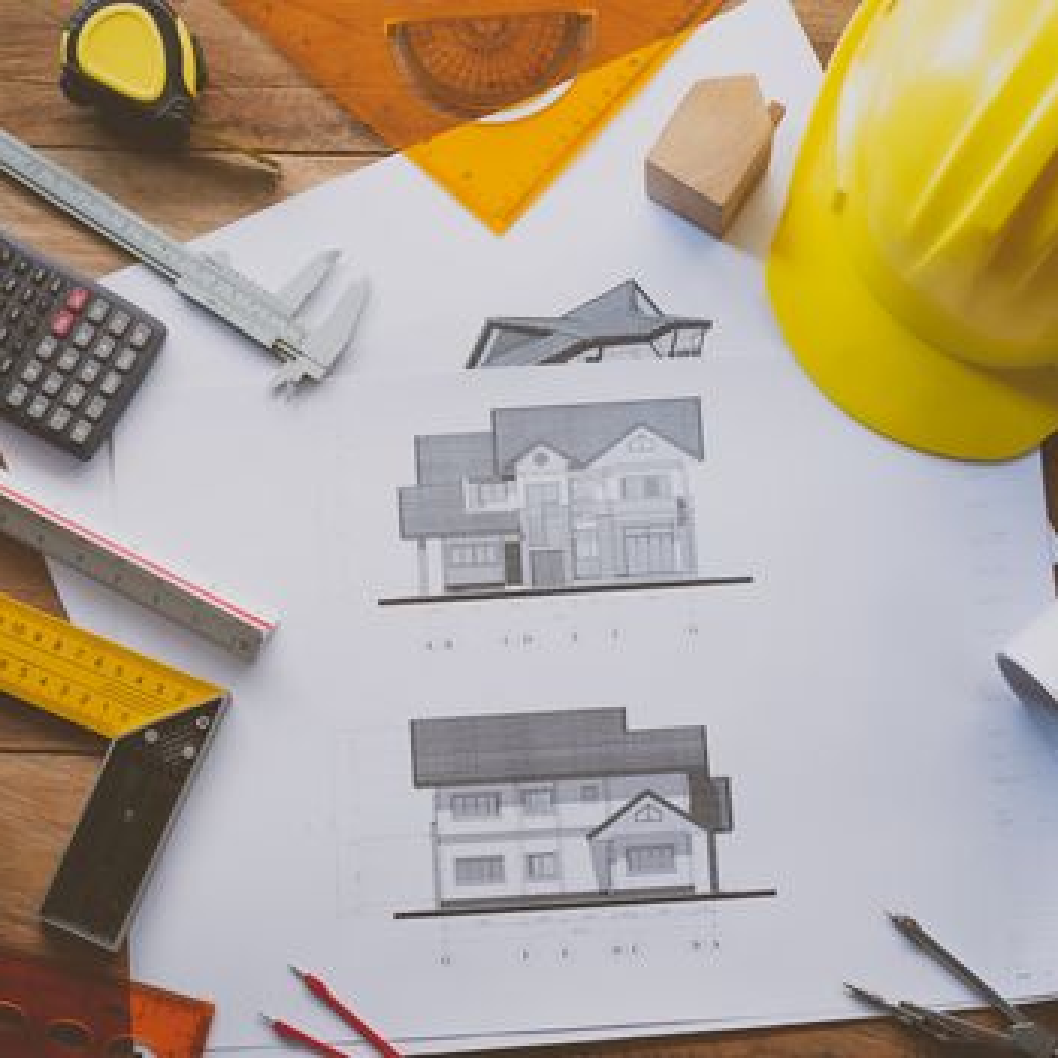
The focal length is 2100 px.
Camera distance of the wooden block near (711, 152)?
About 37.2 in
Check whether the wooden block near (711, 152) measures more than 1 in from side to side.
Yes
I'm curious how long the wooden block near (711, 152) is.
About 2.8 in
